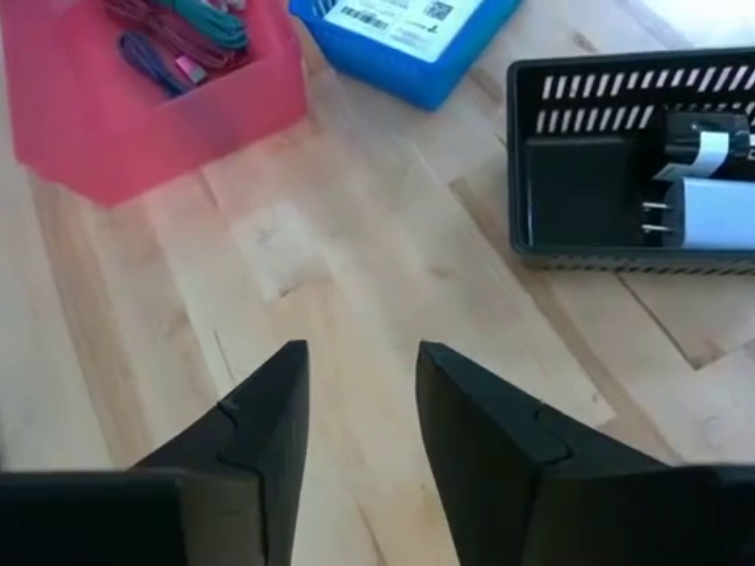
**Question:** What forward advance puts the fingertips level with the black basket at (673, 87) (mm)? A rough figure will do. Leave out the unit.
**Answer:** 185

**Question:** How much should the claw move across and up or down to aim at the white charger at (733, 213) (mm)? A rough figure will do.
**Answer:** right by 183; up by 0

**Question:** Tell me the along-axis distance from the gripper's tips to the pink tray at (92, 109). Measure in mm. A rough figure will do. Leave out the unit.
**Answer:** 329

**Question:** How big is the sideways gap from the hand to the black basket at (673, 87), and which way (mm)? A rough figure will do.
**Answer:** right by 170

**Question:** Looking at the image, is the pink tray at (92, 109) situated on the gripper's left or right?
**Answer:** left

